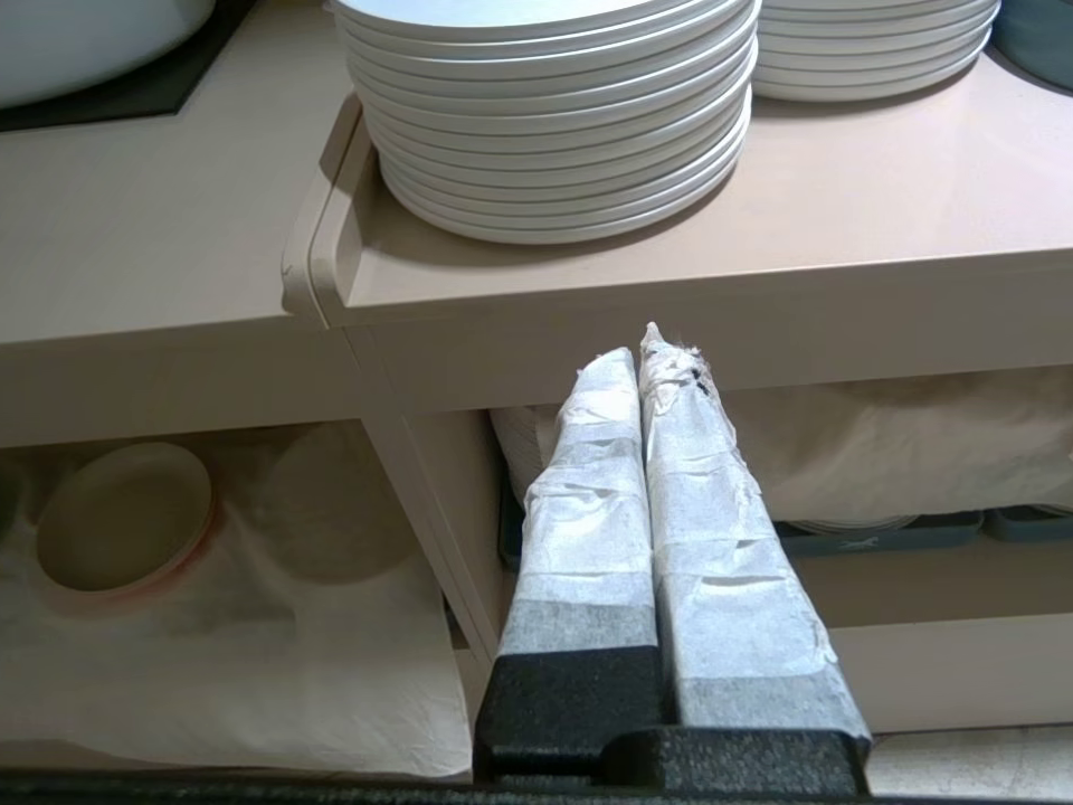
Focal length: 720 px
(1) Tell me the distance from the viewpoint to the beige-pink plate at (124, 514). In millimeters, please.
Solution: 832 mm
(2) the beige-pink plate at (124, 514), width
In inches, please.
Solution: 7.9 in
